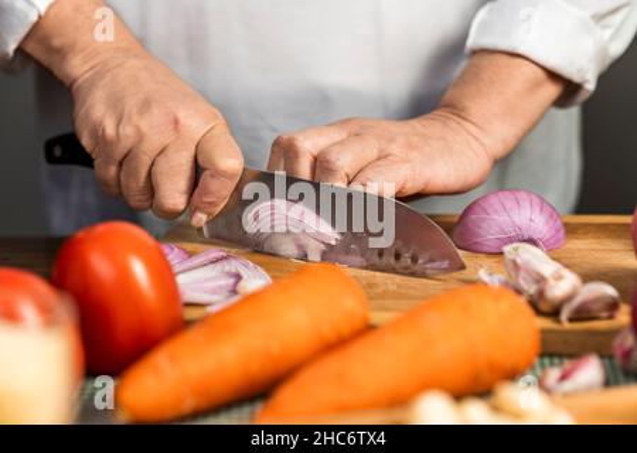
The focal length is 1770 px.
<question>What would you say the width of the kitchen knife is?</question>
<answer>Roughly 5.2cm</answer>
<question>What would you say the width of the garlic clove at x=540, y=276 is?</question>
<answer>Roughly 2.7cm</answer>
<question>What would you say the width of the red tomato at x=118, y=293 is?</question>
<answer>Roughly 7.6cm</answer>
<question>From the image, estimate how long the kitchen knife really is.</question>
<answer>Roughly 28.4cm</answer>
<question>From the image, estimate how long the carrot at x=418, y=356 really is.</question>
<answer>Roughly 15.7cm</answer>
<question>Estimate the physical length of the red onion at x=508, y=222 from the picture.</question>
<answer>Roughly 7.1cm</answer>
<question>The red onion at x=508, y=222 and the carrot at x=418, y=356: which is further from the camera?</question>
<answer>The red onion</answer>
